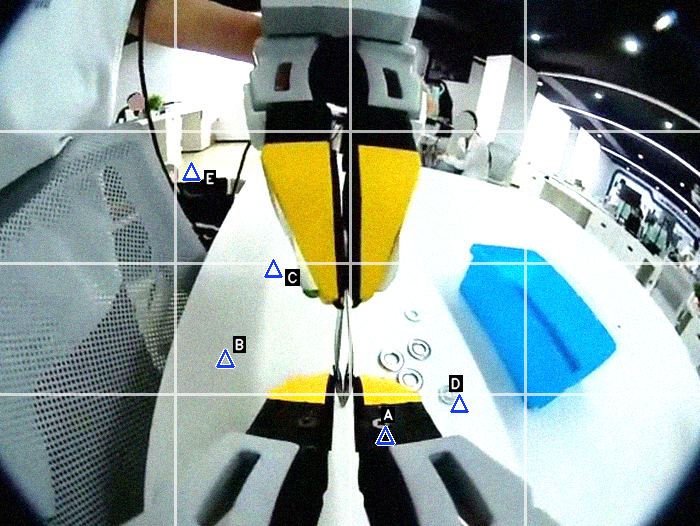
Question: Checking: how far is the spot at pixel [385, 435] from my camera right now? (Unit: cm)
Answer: 6 cm

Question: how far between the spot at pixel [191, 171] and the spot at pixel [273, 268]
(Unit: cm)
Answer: 306 cm

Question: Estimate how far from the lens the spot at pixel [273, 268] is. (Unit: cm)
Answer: 24 cm

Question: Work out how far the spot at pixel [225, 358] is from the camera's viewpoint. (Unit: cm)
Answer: 15 cm

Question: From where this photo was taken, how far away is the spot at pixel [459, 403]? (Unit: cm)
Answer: 15 cm

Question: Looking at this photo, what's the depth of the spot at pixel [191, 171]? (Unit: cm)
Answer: 248 cm

